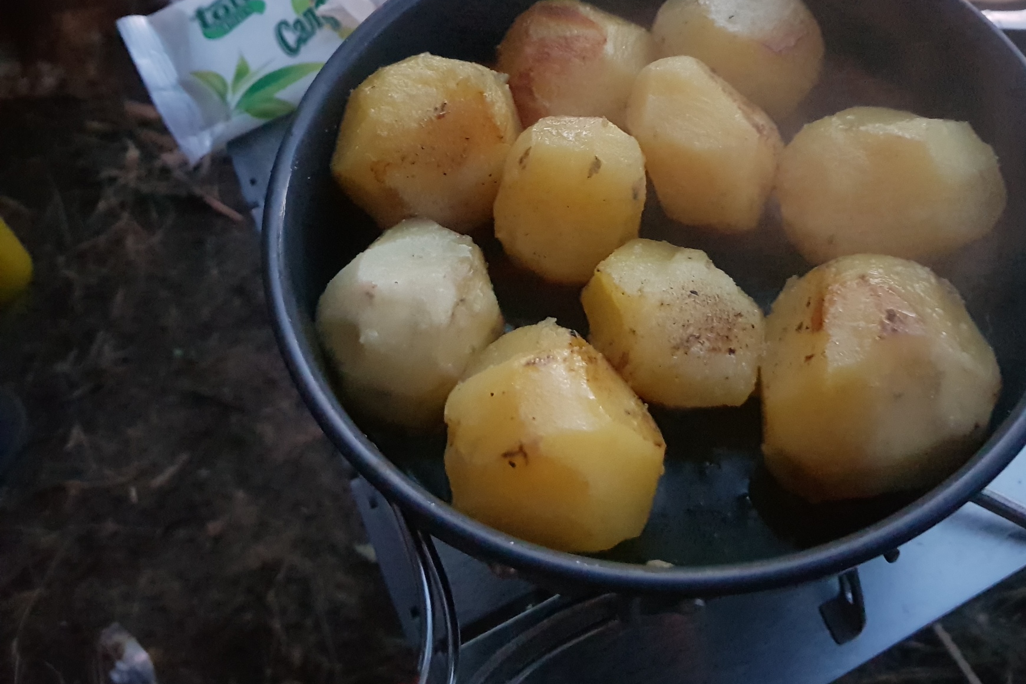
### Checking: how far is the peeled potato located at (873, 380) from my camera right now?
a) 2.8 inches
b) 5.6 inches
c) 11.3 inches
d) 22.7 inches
c)

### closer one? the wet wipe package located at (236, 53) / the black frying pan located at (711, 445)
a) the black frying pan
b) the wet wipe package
a)

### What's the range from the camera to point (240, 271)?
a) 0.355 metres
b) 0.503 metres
b)

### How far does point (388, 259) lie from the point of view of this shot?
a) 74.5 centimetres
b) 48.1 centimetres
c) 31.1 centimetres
c)

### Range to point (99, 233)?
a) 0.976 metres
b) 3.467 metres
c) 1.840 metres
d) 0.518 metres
d)

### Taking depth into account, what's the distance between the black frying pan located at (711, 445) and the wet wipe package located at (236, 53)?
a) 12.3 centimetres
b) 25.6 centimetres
b)

